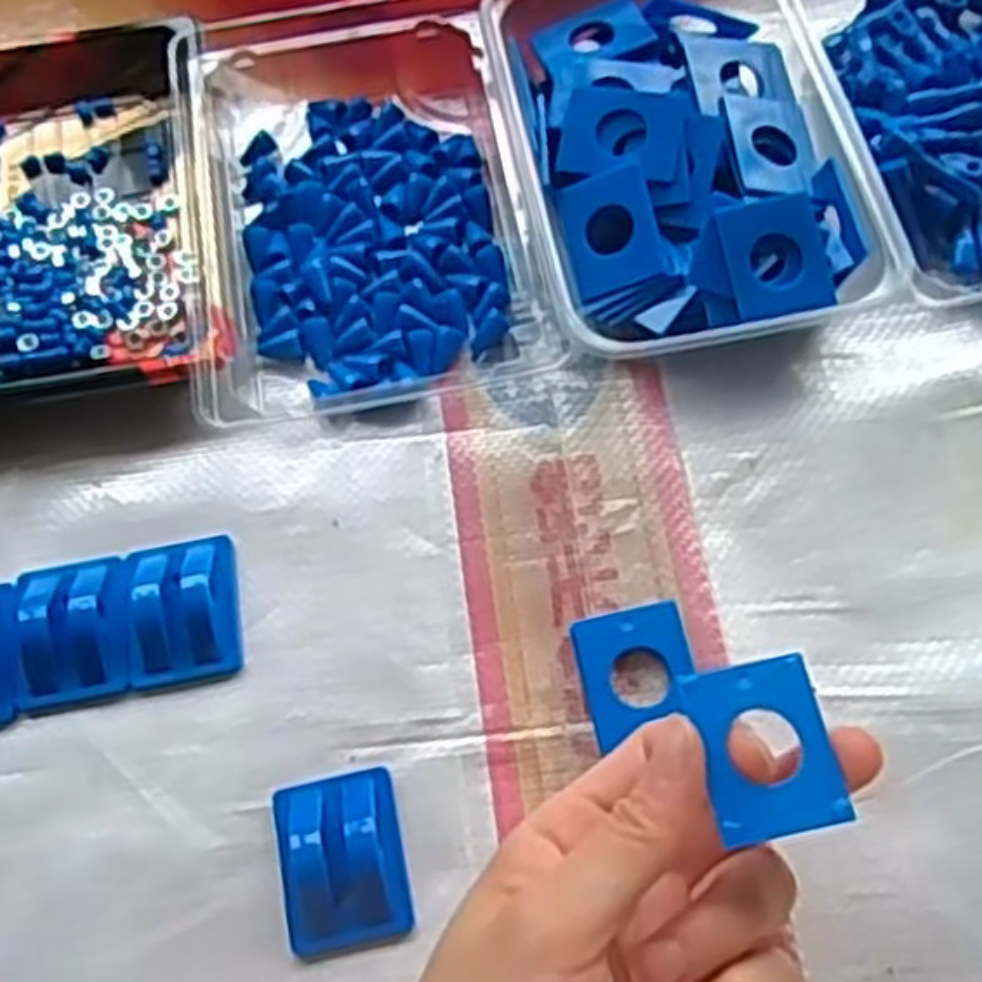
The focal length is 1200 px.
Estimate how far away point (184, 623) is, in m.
0.361
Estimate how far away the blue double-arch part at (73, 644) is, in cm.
36.7
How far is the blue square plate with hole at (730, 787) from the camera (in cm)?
28.6
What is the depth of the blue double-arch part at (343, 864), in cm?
32.9
